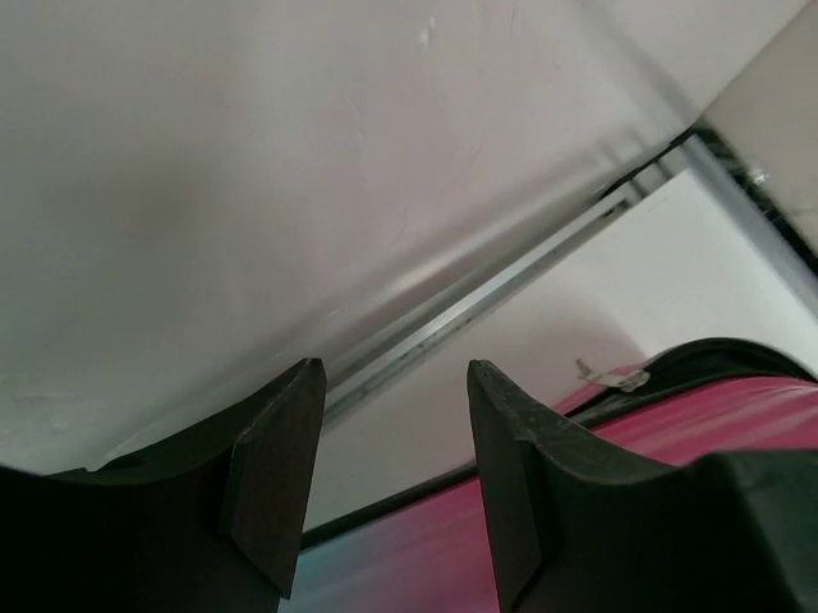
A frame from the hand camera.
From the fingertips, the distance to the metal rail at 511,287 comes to 25.7 cm.
